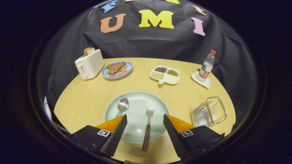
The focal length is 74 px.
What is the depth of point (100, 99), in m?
0.252
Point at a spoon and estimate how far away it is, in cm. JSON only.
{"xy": [122, 107], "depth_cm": 22.4}
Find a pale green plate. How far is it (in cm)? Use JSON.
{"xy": [137, 100], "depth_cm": 25.8}
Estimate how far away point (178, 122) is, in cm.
10.0
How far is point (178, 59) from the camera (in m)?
0.732
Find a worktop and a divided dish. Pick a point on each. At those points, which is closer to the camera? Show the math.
Worktop: pixel (86, 100), depth ≈ 23.6 cm
Divided dish: pixel (164, 74), depth ≈ 38.2 cm
Compare the depths: 23.6 < 38.2
Closer to the camera: worktop
